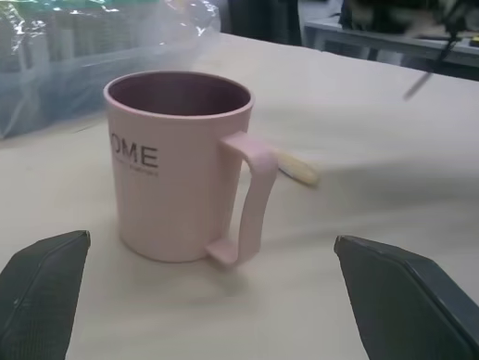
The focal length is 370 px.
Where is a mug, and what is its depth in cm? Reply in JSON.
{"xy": [182, 144], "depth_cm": 17.3}
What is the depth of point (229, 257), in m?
0.206
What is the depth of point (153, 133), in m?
0.171
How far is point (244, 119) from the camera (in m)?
0.181
